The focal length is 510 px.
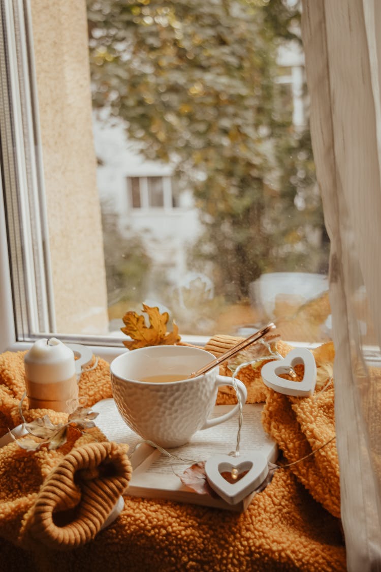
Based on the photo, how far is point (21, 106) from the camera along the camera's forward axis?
1015mm

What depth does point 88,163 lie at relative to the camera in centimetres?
108

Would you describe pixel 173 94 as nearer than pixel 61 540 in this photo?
No

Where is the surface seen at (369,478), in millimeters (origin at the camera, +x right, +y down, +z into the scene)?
(173, 186, 489)

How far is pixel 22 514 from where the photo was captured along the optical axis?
1.75ft

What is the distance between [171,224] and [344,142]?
62cm

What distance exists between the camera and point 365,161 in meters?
0.46

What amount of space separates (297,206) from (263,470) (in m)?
0.51

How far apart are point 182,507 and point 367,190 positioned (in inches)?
15.2

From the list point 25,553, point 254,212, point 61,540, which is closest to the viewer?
point 61,540

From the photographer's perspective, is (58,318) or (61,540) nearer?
(61,540)

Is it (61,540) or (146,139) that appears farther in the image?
(146,139)

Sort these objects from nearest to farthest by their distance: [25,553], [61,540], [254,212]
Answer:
[61,540]
[25,553]
[254,212]

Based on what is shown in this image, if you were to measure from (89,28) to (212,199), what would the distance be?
433 millimetres

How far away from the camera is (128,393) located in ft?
1.97

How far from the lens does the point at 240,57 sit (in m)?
0.97

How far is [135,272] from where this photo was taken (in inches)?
42.6

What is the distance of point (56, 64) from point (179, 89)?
26 centimetres

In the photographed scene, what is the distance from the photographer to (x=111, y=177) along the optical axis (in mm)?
1088

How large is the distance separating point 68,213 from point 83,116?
208 mm

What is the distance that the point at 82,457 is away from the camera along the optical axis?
19.7 inches

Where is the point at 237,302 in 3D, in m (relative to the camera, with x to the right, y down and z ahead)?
(0.09, 0.03, 0.98)

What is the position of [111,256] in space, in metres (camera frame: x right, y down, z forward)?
(-0.17, -0.07, 1.10)
